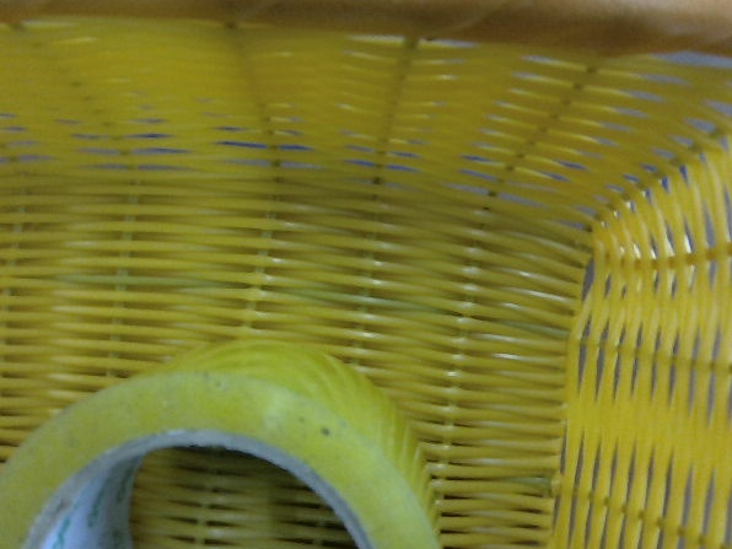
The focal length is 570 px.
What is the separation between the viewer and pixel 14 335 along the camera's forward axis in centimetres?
17.2

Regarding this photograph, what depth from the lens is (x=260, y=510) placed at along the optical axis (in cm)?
16.9

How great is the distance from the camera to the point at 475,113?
0.450ft

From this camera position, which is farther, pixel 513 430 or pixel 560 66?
pixel 513 430

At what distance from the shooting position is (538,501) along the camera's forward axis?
166 mm

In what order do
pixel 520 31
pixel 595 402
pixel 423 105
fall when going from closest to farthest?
pixel 520 31, pixel 423 105, pixel 595 402

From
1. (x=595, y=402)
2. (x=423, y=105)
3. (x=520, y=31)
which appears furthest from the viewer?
(x=595, y=402)

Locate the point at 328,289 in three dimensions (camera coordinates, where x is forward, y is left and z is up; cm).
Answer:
(16.9, 1.1, -0.4)

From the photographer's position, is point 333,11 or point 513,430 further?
point 513,430

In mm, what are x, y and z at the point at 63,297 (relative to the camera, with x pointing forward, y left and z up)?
(172, 91, -7)

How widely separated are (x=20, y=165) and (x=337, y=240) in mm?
97

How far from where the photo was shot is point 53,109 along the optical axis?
0.486 feet

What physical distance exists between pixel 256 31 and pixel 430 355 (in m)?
0.098

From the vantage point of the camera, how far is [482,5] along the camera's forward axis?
111mm

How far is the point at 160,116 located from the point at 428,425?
113 mm

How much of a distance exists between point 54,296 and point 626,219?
168 mm

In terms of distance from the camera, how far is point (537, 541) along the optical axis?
0.166m

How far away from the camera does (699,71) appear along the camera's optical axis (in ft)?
0.382

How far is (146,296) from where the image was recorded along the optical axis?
170 millimetres

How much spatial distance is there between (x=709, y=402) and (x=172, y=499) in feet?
0.483

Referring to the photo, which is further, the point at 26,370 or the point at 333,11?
the point at 26,370

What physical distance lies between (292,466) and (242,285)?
0.067 m

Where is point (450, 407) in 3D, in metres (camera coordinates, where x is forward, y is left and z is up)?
(0.166, -0.025, -0.039)
